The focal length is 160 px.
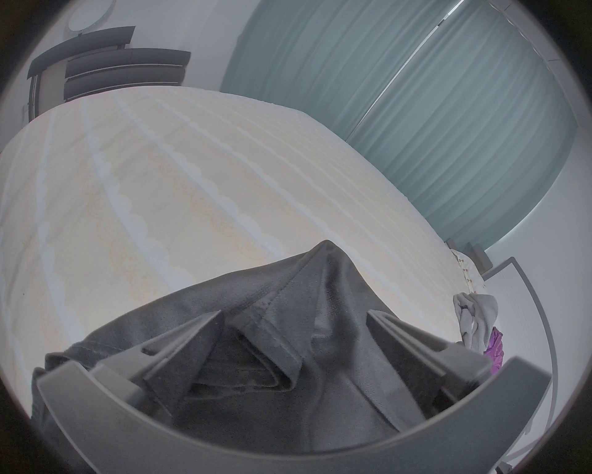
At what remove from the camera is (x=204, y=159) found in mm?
162

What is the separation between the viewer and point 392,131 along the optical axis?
987mm

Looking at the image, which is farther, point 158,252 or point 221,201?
point 221,201

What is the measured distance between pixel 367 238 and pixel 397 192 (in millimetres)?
783

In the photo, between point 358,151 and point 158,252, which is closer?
point 158,252

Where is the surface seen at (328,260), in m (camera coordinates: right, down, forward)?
(0.032, 0.023, 0.151)

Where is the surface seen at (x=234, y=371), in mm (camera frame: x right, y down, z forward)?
(-33, 73, 68)

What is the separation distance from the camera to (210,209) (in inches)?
5.08

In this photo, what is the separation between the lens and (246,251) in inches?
4.91

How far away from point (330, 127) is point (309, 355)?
5.055 ft

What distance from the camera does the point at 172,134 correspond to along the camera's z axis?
0.525ft

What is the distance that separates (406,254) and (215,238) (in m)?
0.351

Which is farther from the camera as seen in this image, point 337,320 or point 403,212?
point 403,212

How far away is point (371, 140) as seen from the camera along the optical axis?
1.098 m

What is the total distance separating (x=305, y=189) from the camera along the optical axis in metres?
0.229

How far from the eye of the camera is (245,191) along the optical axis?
16.4cm

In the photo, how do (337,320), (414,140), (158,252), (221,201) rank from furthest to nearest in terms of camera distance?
(414,140) → (221,201) → (337,320) → (158,252)

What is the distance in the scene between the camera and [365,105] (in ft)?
3.205

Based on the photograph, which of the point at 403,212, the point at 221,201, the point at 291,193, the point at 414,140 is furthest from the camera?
the point at 414,140

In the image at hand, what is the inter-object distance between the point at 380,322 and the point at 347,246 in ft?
0.418

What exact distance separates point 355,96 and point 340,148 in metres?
0.845

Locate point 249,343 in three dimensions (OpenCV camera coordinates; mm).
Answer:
(-27, 61, 79)

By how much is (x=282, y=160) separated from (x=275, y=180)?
2.86 inches
